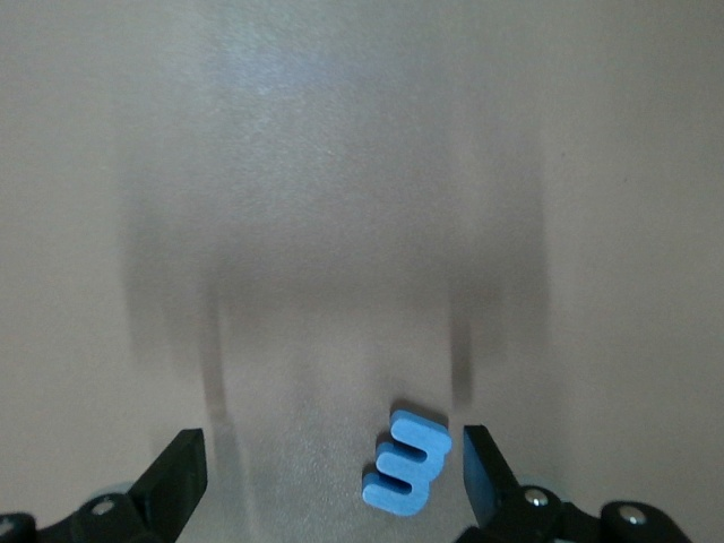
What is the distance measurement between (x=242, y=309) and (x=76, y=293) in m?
0.061

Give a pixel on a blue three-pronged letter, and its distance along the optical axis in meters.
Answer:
(407, 457), 0.162 meters

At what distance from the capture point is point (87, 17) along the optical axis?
0.150 m

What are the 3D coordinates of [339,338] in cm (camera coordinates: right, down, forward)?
(-0.9, 2.4, 16.4)

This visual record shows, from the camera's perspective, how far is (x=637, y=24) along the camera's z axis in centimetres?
15.5

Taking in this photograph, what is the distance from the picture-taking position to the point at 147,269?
15.9cm

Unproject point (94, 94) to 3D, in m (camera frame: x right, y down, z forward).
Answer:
(-0.095, -0.063, 0.152)

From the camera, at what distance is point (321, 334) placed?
0.163m

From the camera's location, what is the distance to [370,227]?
160 mm

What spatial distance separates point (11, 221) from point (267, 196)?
0.303 feet

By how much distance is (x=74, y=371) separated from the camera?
162 mm

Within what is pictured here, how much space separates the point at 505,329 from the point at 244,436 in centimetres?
10.7

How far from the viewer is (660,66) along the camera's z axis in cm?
15.7

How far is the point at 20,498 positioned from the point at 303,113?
181mm

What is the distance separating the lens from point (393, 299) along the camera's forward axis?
0.163m
